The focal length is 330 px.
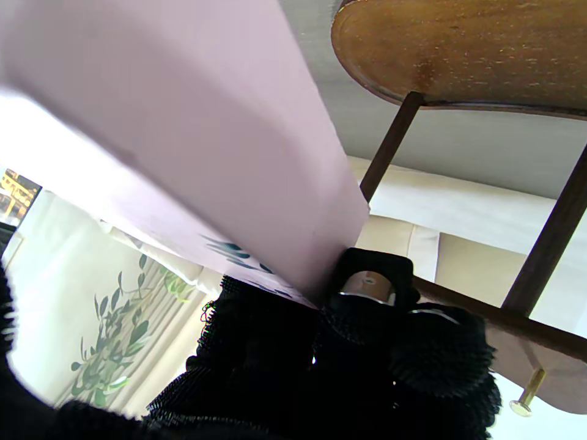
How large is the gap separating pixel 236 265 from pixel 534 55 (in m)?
0.23

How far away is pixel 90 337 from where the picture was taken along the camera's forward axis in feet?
2.21

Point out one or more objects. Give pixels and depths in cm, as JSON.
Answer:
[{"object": "box", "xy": [174, 122], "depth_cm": 5.5}]

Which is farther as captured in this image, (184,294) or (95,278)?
(95,278)

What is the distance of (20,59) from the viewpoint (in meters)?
0.04

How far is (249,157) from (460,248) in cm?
39.6

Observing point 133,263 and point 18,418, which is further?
point 133,263

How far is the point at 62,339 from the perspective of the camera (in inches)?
27.71

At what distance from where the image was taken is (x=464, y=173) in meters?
0.45

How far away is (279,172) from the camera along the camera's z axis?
0.260 feet

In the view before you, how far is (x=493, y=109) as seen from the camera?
0.931 ft

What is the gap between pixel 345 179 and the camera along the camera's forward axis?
0.350 feet

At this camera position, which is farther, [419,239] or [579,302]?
[419,239]

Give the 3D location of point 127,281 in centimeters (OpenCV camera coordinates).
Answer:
(-36.1, 13.4, 68.4)

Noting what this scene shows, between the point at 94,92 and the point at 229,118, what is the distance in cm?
2.5

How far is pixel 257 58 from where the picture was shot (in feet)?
0.21

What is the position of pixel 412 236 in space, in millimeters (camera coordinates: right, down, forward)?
(146, 21, 439)

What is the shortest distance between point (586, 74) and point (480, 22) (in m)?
0.07
